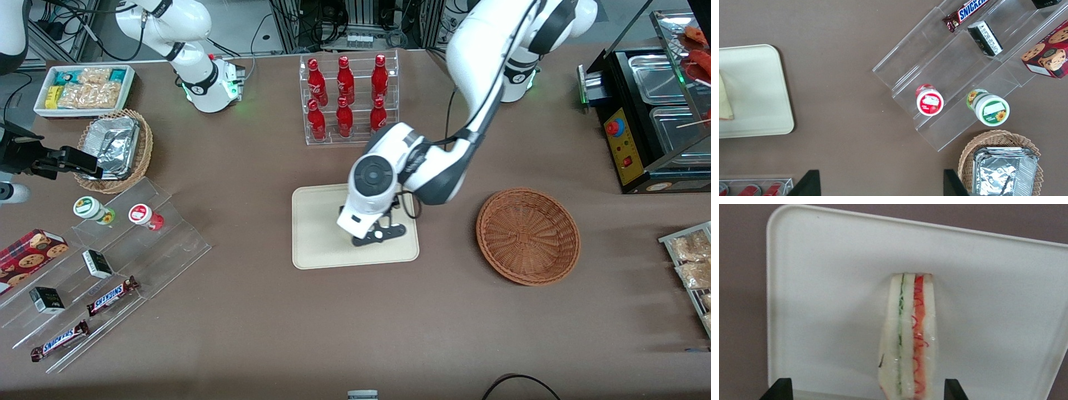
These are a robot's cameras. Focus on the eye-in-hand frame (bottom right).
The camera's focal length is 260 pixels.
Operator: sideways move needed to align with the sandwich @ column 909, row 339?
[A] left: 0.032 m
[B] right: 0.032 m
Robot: B
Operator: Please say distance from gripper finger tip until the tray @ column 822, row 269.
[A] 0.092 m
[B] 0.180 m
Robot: B
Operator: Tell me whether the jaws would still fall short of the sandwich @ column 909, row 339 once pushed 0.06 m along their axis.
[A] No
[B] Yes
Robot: B
